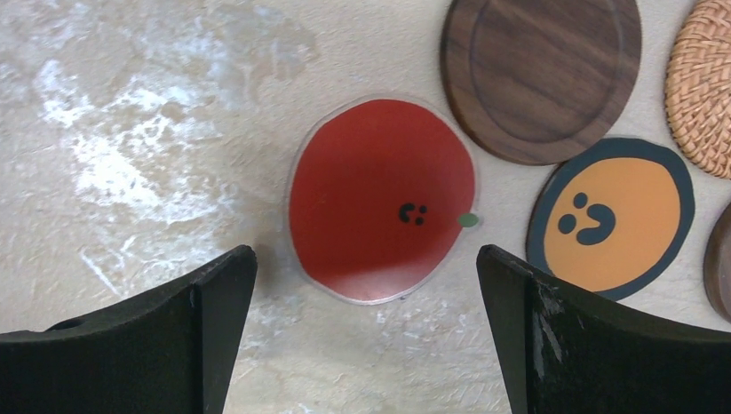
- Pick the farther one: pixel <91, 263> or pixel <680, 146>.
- Pixel <680, 146>.
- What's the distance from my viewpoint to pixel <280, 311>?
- 16.4 cm.
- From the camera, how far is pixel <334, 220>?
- 16.0 cm.
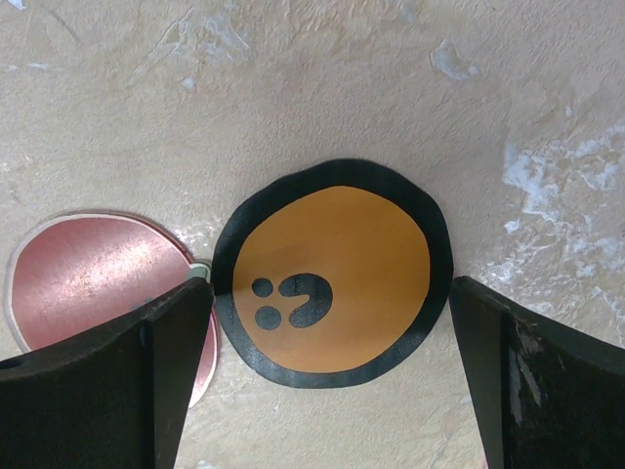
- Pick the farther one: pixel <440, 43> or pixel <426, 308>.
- Pixel <426, 308>.
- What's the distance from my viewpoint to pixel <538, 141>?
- 13.3 cm.
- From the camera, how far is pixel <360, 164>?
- 14.0 cm.
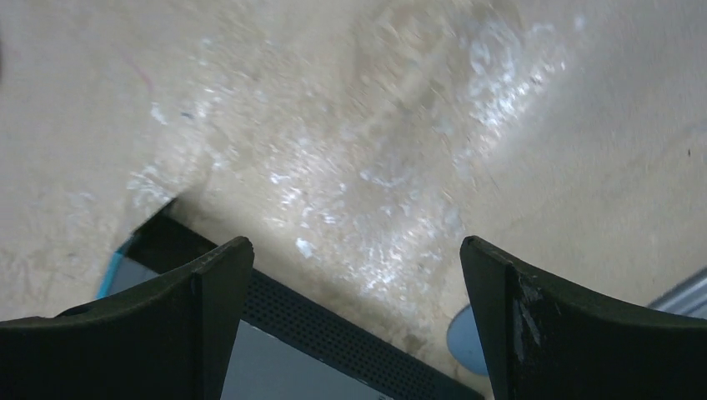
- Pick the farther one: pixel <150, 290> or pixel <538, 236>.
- Pixel <538, 236>.
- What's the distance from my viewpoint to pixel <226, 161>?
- 21.6 cm.
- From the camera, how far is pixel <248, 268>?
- 14.7 cm.
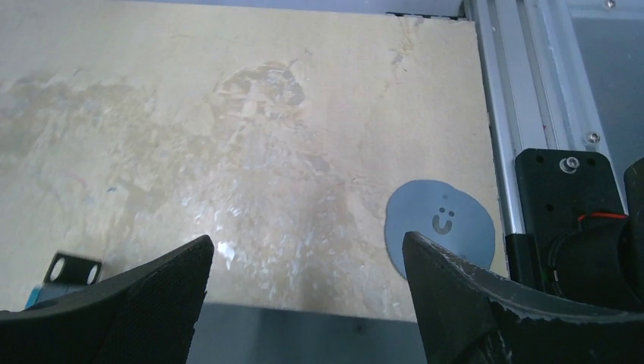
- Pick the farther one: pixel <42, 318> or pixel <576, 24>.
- Pixel <576, 24>.
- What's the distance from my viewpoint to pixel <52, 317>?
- 6.2 cm.
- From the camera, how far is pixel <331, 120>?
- 28.1 cm.
